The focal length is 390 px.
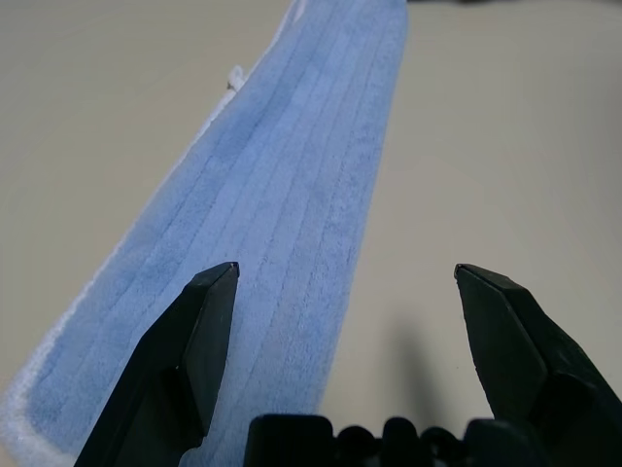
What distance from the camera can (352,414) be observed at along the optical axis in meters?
0.145

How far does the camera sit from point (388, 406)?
5.78 inches

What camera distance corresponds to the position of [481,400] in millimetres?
146

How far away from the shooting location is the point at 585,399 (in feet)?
0.227

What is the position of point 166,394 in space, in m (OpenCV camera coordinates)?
(-0.030, 0.032, 0.078)

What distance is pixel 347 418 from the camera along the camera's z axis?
0.144 metres

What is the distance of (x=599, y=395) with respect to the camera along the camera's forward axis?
0.222 feet

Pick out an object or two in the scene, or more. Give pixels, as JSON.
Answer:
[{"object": "cloth", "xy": [291, 213]}]

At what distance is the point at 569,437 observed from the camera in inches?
2.82

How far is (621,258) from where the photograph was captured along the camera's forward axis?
0.181 metres
